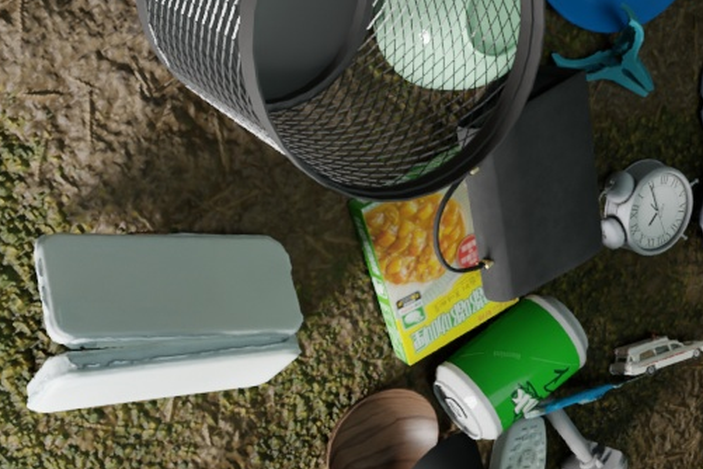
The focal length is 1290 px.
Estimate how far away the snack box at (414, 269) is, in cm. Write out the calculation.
Opposite edges: (360, 200), (416, 363)
Real size across the view ≈ 15.6 cm
Size in pixels = √((416 − 360)² + (363 − 200)²) = 172 px
Distance = focal length × real size ÷ size in pixels = 1290 × 15.6 ÷ 172 = 117.0 cm
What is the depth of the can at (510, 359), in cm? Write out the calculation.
Opposite edges: (449, 417), (573, 314)
Real size across the view ≈ 15.4 cm
Size in pixels = √((573 − 449)² + (417 − 314)²) = 161 px
Distance = focal length × real size ÷ size in pixels = 1290 × 15.4 ÷ 161 = 123.4 cm
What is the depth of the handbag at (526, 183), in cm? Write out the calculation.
Opposite edges: (542, 68), (564, 273)
Real size across the view ≈ 17.9 cm
Size in pixels = √((564 − 542)² + (273 − 68)²) = 206 px
Distance = focal length × real size ÷ size in pixels = 1290 × 17.9 ÷ 206 = 112.1 cm
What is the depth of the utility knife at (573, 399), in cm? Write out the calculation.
Opposite edges: (529, 411), (634, 379)
Real size across the view ≈ 11.3 cm
Size in pixels = √((634 − 529)² + (411 − 379)²) = 110 px
Distance = focal length × real size ÷ size in pixels = 1290 × 11.3 ÷ 110 = 132.5 cm
